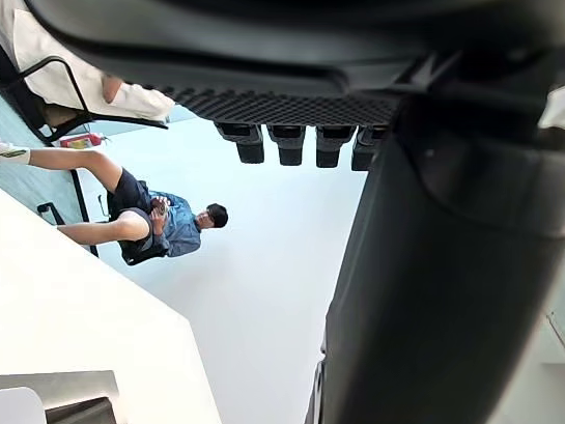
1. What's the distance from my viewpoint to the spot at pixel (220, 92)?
The depth is 6.5 centimetres.
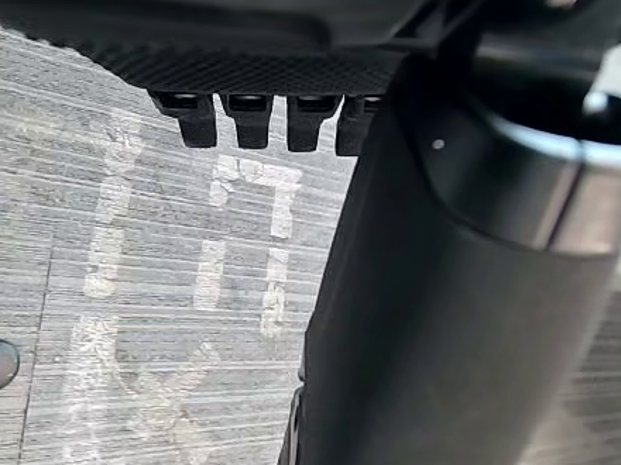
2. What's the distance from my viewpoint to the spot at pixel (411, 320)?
The depth is 5.2 centimetres.
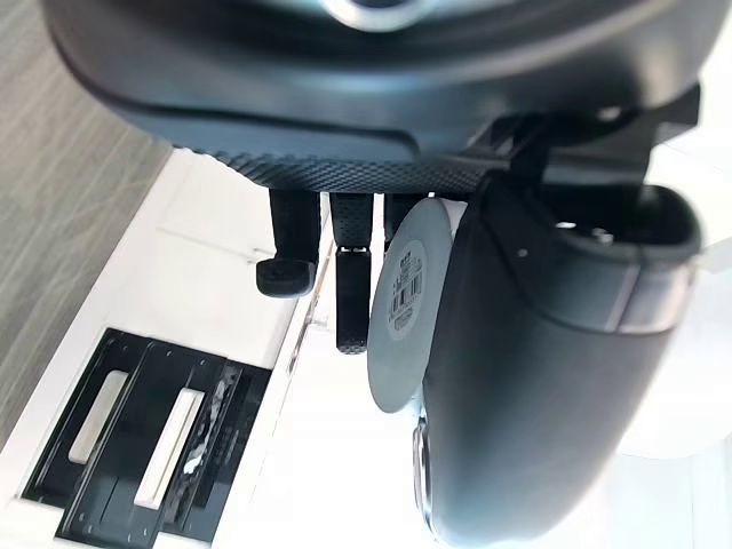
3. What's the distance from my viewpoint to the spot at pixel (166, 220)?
The depth is 135.9 centimetres.
